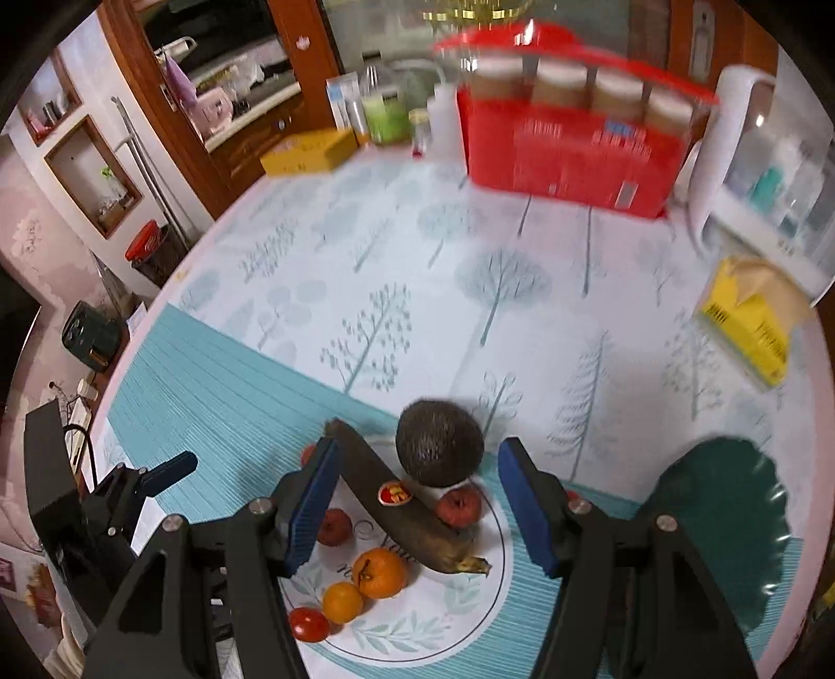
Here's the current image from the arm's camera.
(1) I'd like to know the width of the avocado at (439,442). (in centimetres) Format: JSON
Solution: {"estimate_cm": 5.9}
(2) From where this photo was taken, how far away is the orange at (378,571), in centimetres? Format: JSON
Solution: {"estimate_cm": 18.0}
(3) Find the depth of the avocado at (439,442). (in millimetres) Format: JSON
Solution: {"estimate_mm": 196}
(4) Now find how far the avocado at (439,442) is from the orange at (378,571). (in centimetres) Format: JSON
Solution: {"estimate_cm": 10.1}
